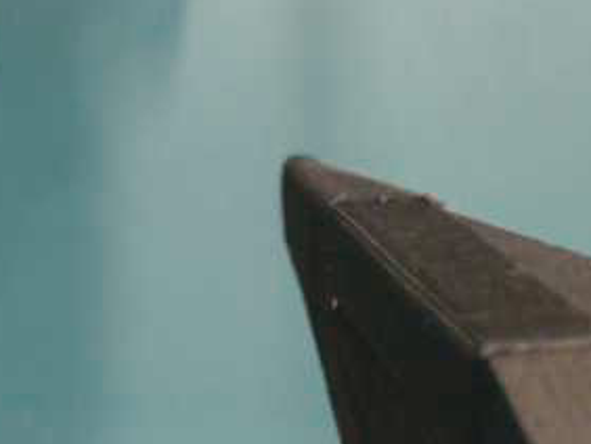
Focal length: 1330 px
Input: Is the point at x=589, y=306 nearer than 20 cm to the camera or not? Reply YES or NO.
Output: YES
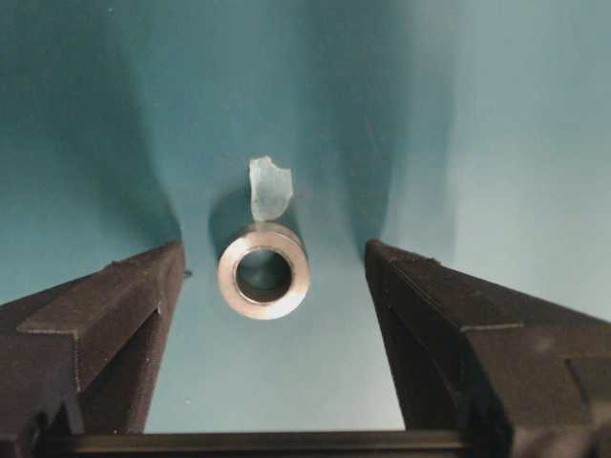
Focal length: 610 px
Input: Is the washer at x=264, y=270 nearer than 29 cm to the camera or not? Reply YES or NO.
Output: YES
